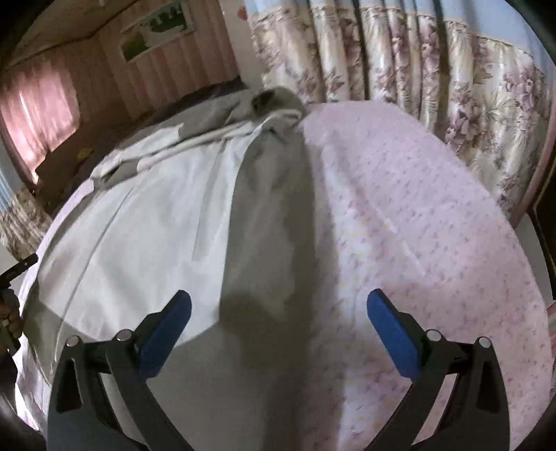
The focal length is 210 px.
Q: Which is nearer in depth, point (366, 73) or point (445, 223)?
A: point (445, 223)
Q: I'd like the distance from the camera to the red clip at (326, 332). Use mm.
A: I don't see any red clip in this image.
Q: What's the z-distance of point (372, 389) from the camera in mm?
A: 88 millimetres
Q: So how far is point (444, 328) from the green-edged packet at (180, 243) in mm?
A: I don't see the green-edged packet anywhere in the frame.
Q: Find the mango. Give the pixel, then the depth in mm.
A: I'd need a view that shows the mango, and this one doesn't.
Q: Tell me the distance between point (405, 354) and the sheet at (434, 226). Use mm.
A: 135 millimetres
